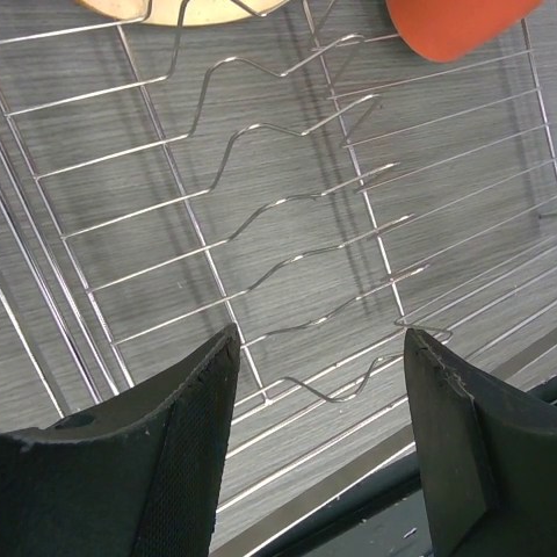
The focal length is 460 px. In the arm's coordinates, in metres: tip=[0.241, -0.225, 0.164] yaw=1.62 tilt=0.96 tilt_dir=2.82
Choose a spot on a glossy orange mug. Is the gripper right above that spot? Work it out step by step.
Glossy orange mug: at (442, 29)
Spot straight below the gripper: (217, 308)
Offset right in the image ≈ 0.121 m
Offset up in the image ≈ 0.171 m
Image right, in the arm's axes = (cos(yaw), sin(yaw)) = (cos(1.62), sin(1.62)) = (-0.049, 0.999)
Image up, in the arm's axes = (-sin(yaw), cos(yaw)) = (-0.999, -0.049)
Move = offset right × image right + offset up × image up = 0.121 × (-0.049, 0.999) + 0.171 × (-0.999, -0.049) = (-0.177, 0.113) m
New position = tip + move = (0.241, -0.225) + (-0.177, 0.113) = (0.064, -0.112) m
Length of the move = √((-0.177)² + 0.113²) = 0.210 m
Lined up (within 0.02 m)? 0.210 ≥ 0.02, so no
